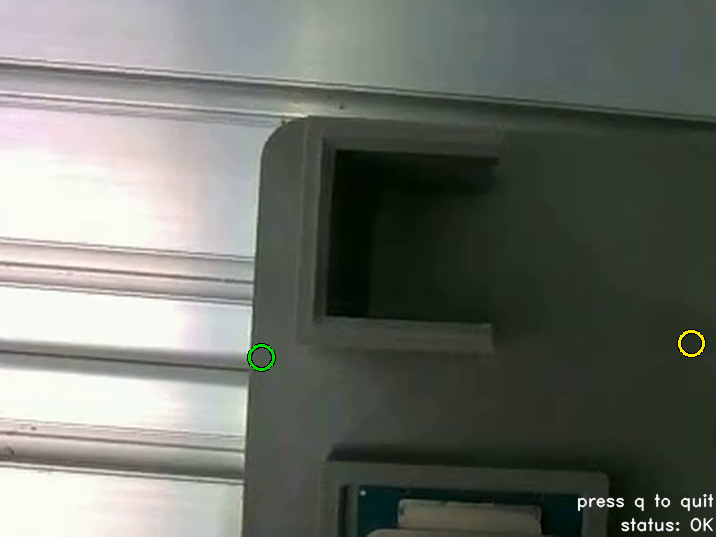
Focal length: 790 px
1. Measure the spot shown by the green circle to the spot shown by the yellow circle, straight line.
9.2 cm.
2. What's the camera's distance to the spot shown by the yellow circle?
16.3 cm.
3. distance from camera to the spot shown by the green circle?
17.0 cm.
